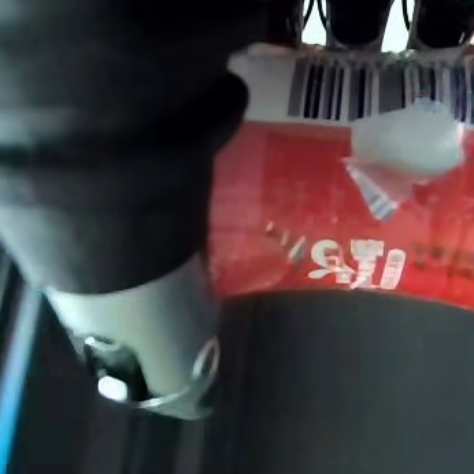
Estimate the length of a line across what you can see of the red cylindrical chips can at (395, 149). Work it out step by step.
True size: about 5.3 cm
Edge pixels: (388, 293), (400, 52)
Apparent size = sqrt((400 - 388)^2 + (293 - 52)^2) = 241 px
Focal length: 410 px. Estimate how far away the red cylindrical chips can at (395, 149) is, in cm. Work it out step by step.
Depth = focal length * true size / apparent size = 410 * 5.3 / 241 = 9.0 cm
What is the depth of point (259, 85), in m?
0.087
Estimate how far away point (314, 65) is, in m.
0.090
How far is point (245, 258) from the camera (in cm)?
8.7
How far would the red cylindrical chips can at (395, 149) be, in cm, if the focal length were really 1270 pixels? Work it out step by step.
Depth = focal length * true size / apparent size = 1270 * 5.3 / 241 = 27.9 cm
